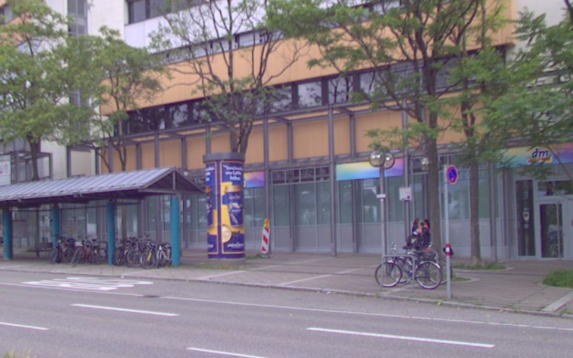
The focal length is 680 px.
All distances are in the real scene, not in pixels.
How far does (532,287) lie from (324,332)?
30.5 feet

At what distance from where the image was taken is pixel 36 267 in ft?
89.8

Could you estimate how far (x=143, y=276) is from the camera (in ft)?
74.6

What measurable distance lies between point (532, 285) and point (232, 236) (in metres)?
10.6

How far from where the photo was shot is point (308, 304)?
51.6 feet

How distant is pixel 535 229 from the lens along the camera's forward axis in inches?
1294

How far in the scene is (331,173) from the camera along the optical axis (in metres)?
30.0

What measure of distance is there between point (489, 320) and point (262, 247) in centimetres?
2203

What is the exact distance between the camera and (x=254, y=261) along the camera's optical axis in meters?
28.6

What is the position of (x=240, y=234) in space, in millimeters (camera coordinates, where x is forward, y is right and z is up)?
(25182, -1744, -2012)

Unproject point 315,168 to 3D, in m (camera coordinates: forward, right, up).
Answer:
(33.40, 1.35, 0.49)

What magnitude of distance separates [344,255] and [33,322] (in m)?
21.0

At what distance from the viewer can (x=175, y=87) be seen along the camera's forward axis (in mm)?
37924

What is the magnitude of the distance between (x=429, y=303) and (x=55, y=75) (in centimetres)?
2483

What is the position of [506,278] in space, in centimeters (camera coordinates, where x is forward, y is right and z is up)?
(2089, 650, -290)

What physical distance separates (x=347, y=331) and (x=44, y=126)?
832 inches

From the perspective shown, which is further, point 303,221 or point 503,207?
point 303,221

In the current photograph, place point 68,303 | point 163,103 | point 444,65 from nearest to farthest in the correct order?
point 68,303
point 444,65
point 163,103

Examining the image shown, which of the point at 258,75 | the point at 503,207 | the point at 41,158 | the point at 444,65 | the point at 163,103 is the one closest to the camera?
the point at 444,65

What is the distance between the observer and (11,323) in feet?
37.5

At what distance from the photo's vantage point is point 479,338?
10548mm

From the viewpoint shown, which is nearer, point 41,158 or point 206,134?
point 206,134

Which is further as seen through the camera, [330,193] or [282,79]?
[282,79]
